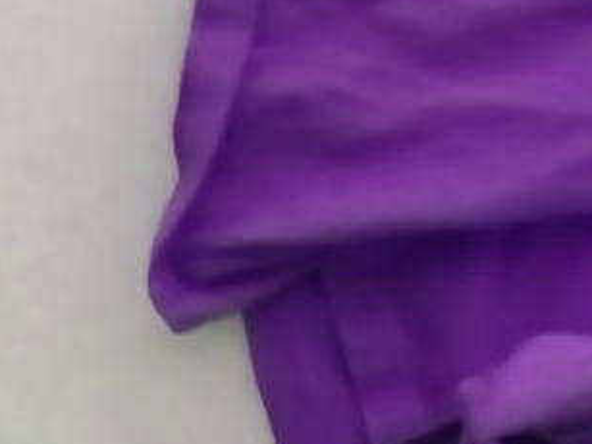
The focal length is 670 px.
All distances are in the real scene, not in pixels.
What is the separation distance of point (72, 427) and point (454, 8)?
0.163 metres

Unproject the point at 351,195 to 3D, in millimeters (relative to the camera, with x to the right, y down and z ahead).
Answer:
(14, -7, 170)

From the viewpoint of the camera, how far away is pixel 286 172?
17.2 cm

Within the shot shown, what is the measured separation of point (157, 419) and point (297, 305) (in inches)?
2.09

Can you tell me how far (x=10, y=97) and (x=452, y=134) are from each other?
0.424ft

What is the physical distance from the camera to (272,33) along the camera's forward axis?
0.569 feet

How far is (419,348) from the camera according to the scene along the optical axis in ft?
0.606

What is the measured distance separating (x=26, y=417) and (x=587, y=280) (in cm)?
17.7

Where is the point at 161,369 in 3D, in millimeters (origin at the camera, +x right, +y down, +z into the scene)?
(-40, 41, 185)

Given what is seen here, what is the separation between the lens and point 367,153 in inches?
6.82

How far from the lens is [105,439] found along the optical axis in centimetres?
18.3

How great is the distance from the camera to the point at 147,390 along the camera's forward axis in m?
0.184

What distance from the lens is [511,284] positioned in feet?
0.618

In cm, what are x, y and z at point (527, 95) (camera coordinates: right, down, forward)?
(6.4, -3.6, 17.7)

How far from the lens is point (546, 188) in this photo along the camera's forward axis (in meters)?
0.172

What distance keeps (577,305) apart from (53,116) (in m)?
0.168

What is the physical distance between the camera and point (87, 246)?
185mm

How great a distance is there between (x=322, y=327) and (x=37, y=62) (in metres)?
0.115
